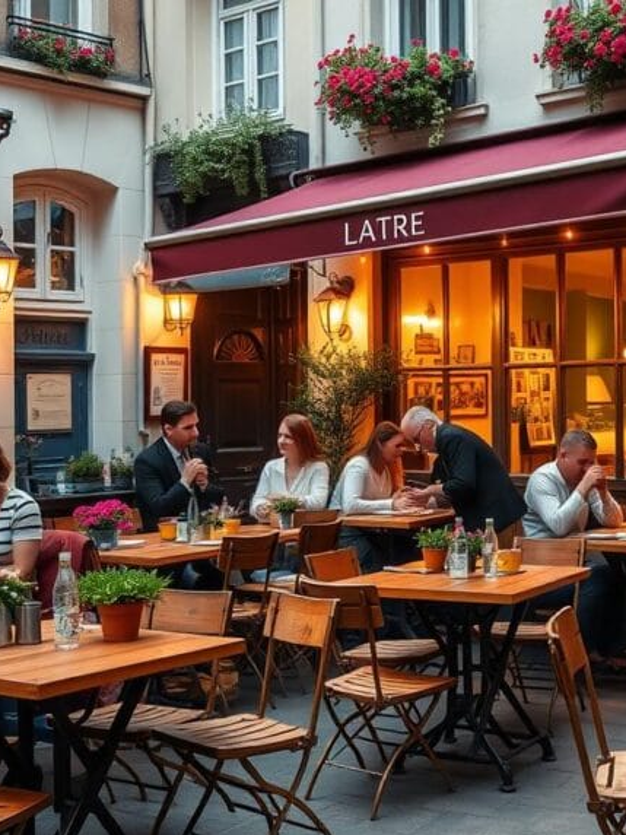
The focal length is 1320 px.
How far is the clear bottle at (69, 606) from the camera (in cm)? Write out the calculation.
Endpoints: (63, 551), (69, 649)
Real size: about 36.4 cm
Apparent size = sqrt((69 - 63)^2 + (649 - 551)^2) = 98 px
Distance = focal length * real size / apparent size = 1320 * 36.4 / 98 = 490.3 cm
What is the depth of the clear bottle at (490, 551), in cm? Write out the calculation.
Endpoints: (490, 518), (488, 577)
Real size: about 29.4 cm
Apparent size = sqrt((490 - 488)^2 + (577 - 518)^2) = 59 px
Distance = focal length * real size / apparent size = 1320 * 29.4 / 59 = 657.8 cm
